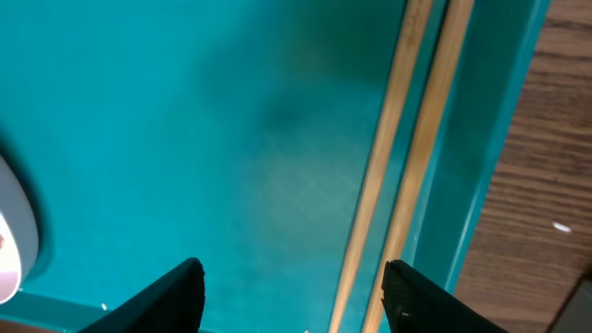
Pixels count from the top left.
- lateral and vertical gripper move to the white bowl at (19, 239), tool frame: 0.154 m left; 0.037 m down
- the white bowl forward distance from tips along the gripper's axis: 0.062 m
